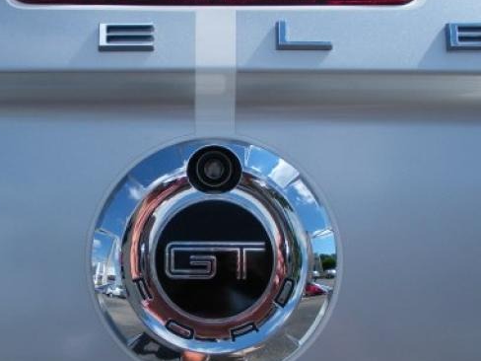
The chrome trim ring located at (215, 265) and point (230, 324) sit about 1.6in from each other.
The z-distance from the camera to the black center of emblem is 28.1in.
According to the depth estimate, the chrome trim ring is 28.1in from the camera.
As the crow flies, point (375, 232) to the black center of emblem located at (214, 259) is 4.3in.
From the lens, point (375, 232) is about 28.8in away.
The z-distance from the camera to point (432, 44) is 28.2in.
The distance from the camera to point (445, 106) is 28.9in.
